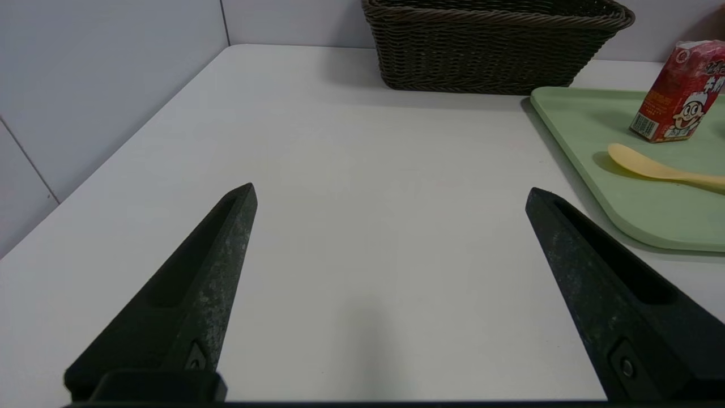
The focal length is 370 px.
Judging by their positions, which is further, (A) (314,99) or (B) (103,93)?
(A) (314,99)

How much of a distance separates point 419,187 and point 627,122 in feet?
0.915

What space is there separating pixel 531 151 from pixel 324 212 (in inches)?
8.55

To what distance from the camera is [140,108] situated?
0.382 m

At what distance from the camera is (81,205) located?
279mm

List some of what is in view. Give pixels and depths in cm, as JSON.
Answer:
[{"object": "tray", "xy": [652, 226], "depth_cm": 27.2}]

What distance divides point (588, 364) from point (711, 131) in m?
0.366

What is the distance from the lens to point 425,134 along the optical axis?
375 millimetres

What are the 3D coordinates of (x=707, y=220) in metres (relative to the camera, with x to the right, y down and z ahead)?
(0.265, 0.010, 0.278)

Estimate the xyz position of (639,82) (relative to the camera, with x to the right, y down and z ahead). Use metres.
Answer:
(0.388, -0.173, 0.504)

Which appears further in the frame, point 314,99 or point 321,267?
point 314,99

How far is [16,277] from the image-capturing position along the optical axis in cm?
22.6

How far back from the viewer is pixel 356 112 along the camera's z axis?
410mm

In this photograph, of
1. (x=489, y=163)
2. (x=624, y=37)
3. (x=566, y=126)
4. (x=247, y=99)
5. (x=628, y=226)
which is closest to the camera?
(x=628, y=226)

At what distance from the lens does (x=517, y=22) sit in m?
0.374

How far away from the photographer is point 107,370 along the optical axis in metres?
0.060

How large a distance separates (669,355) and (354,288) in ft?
0.572

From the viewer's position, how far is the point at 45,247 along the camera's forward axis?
0.245 metres
